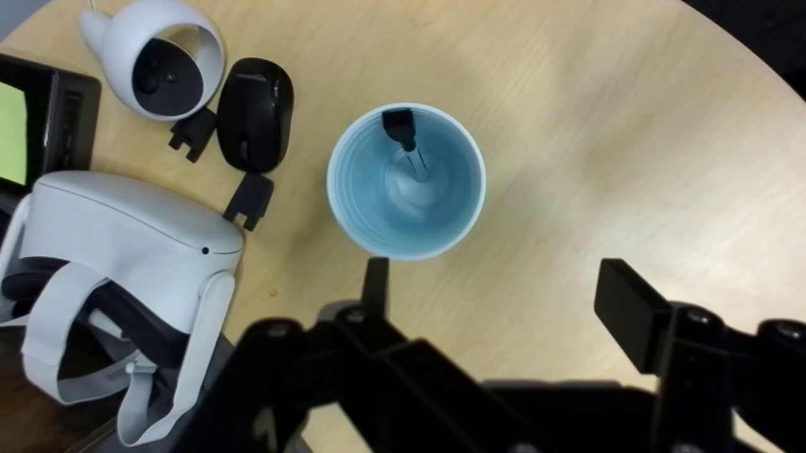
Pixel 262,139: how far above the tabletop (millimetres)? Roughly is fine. 24mm.
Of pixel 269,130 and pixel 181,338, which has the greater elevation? Pixel 181,338.
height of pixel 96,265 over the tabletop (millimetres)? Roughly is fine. 90mm.
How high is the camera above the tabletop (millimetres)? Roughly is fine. 398mm.
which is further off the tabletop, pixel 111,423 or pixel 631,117 Pixel 111,423.
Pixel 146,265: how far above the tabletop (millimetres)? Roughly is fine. 88mm.
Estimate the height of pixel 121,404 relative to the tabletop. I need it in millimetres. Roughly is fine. 57mm.
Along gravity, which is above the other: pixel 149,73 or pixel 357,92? Pixel 149,73.
